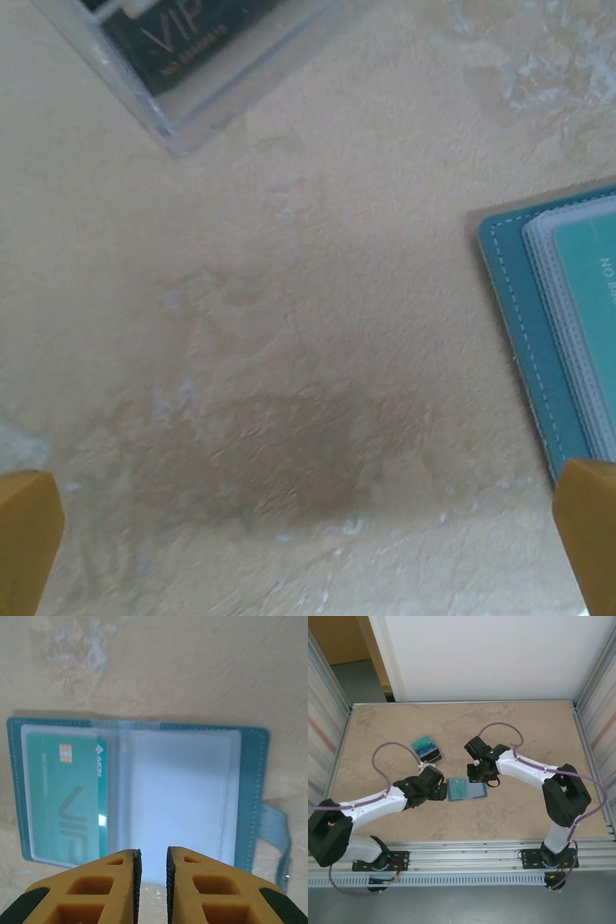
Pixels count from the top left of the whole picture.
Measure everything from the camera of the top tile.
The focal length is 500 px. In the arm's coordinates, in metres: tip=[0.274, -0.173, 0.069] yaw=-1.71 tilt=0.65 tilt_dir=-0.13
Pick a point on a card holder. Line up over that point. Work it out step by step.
Card holder: pixel (508, 308)
Where the gripper would land: (301, 456)
Error right in the image ≈ 0.061 m
Error up in the image ≈ 0.044 m
Image right, in the arm's axes = (cos(yaw), sin(yaw)) = (cos(-1.71), sin(-1.71)) = (-0.139, -0.990)
Image up, in the arm's axes = (-sin(yaw), cos(yaw)) = (0.990, -0.139)
Move = error right · image right + error up · image up = 0.061 · (-0.139, -0.990) + 0.044 · (0.990, -0.139) = (0.035, -0.067) m
Goal = tip + move = (0.274, -0.173) + (0.035, -0.067) = (0.309, -0.240) m
Length of the move = √(0.035² + (-0.067)²) = 0.076 m
Lined up before the move (within 0.02 m)? 0.076 ≥ 0.02, so no
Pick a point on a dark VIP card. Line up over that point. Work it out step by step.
Dark VIP card: pixel (189, 39)
Where the gripper would land: (301, 456)
Error right in the image ≈ -0.036 m
Error up in the image ≈ 0.124 m
Image right, in the arm's axes = (cos(yaw), sin(yaw)) = (cos(-1.71), sin(-1.71)) = (-0.139, -0.990)
Image up, in the arm's axes = (-sin(yaw), cos(yaw)) = (0.990, -0.139)
Move = error right · image right + error up · image up = -0.036 · (-0.139, -0.990) + 0.124 · (0.990, -0.139) = (0.128, 0.018) m
Goal = tip + move = (0.274, -0.173) + (0.128, 0.018) = (0.402, -0.155) m
Length of the move = √(0.128² + 0.018²) = 0.129 m
Lined up before the move (within 0.02 m)? 0.129 ≥ 0.02, so no
